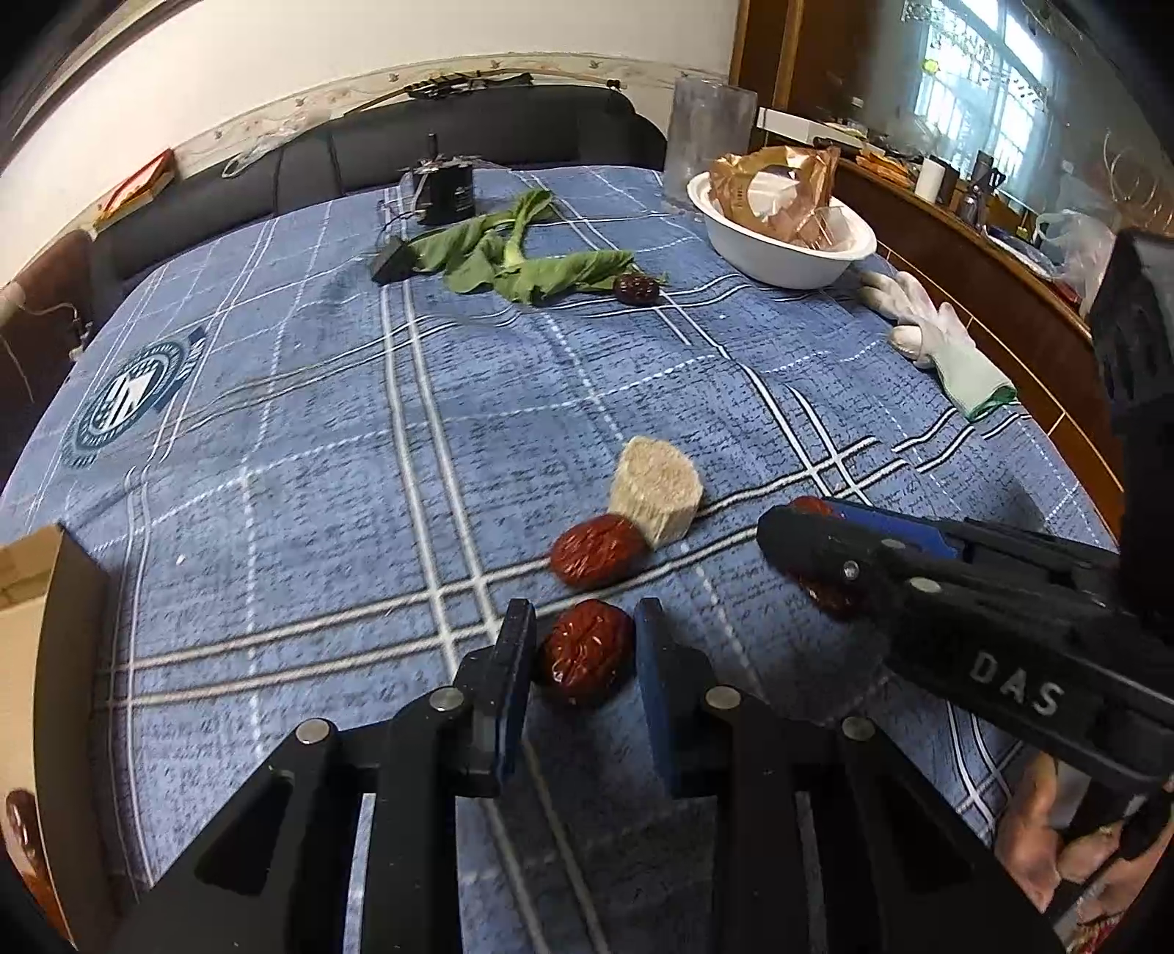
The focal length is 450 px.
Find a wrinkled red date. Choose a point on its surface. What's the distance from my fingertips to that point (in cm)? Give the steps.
Where the fingertips would meet: at (584, 611), depth: about 13.1 cm
Wrinkled red date: at (601, 548), depth: about 13.3 cm
Forward = object depth - fingertip depth = 13.3 - 13.1 = 0.2 cm
Right of the fingertips: about 0.5 cm
Down from the fingertips: about -1.9 cm
Distance = sqrt(forward^2 + right^2 + down^2) = sqrt(0.2^2 + 0.5^2 + (-1.9)^2) = 2.0 cm
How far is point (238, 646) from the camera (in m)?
0.113
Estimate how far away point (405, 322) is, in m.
0.221
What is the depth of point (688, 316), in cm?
24.4
